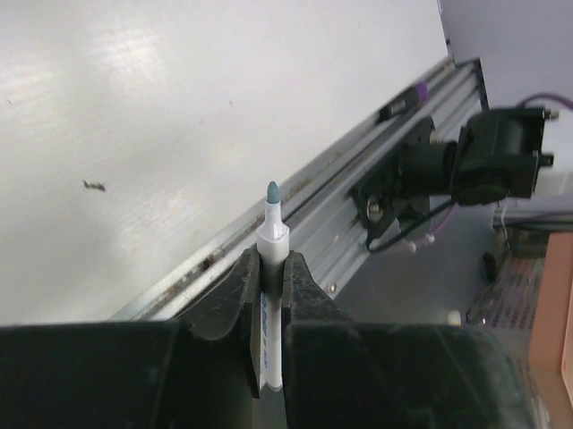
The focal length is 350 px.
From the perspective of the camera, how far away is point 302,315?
80 mm

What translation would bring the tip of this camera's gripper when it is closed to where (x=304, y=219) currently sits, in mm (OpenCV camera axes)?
(20, -16, 175)

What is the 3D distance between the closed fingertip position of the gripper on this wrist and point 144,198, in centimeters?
11.5

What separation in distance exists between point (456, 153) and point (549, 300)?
0.273 metres

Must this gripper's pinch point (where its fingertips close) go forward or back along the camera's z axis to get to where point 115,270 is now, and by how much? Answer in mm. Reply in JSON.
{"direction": "forward", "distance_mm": 61}

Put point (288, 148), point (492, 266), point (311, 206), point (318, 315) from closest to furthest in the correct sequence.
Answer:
point (318, 315)
point (288, 148)
point (311, 206)
point (492, 266)

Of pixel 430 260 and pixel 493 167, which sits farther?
pixel 430 260

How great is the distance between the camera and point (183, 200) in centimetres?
24.0

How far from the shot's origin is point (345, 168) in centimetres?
36.7

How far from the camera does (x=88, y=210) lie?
0.199 meters

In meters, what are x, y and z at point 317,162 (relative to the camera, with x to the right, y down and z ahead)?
(0.027, -0.055, 0.334)

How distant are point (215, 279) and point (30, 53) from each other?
0.179 meters

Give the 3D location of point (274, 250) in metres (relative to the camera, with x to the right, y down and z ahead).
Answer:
(-0.005, 0.011, 0.125)

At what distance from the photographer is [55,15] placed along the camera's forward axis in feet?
0.608

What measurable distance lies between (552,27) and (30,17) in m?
0.622

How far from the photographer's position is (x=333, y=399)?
29 mm

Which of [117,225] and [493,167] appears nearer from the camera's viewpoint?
[117,225]

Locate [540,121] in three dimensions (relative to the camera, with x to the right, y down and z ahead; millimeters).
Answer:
(226, -88, 312)

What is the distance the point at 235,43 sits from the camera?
10.41 inches

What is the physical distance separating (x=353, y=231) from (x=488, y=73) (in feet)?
1.381

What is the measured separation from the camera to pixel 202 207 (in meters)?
0.250

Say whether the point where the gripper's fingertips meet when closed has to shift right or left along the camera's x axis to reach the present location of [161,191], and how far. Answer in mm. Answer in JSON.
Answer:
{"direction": "left", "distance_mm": 78}

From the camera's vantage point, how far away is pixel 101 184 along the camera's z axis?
20.4 cm

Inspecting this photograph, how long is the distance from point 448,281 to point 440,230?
0.281 ft

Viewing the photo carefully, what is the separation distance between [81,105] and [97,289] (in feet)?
0.347

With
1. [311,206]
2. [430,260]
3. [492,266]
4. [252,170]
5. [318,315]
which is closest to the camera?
[318,315]

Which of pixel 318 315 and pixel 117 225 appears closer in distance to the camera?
pixel 318 315
